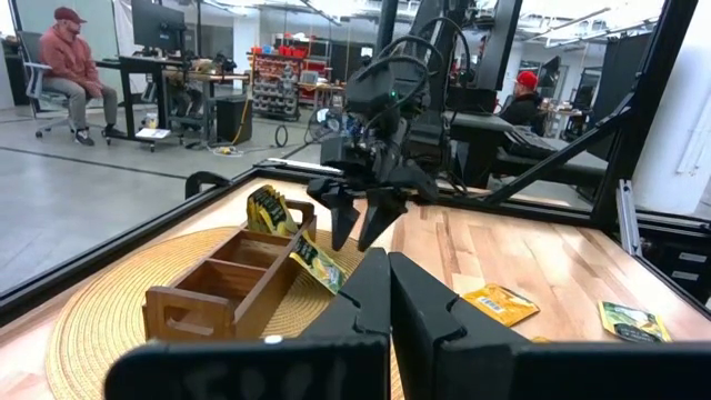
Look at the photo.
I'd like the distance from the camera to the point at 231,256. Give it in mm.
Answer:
402
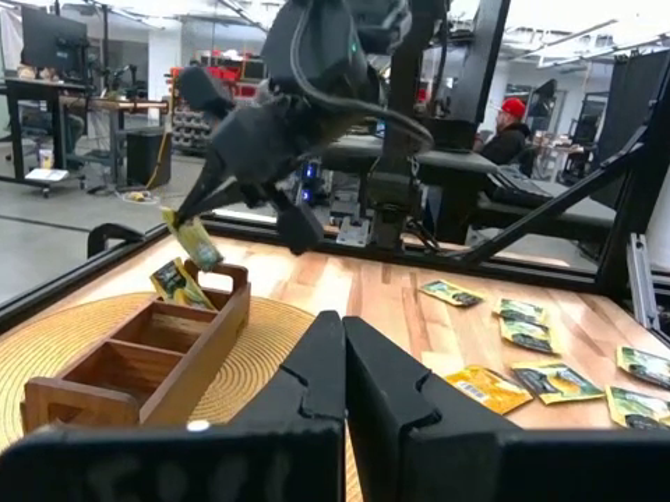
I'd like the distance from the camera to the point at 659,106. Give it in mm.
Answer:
655
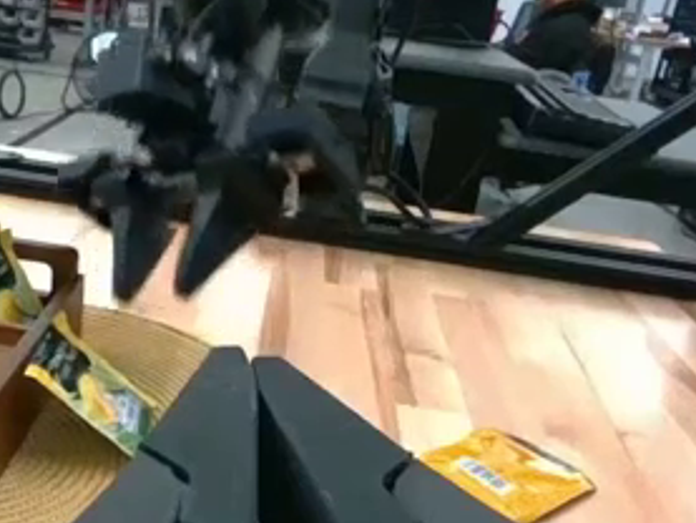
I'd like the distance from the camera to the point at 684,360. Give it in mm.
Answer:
634
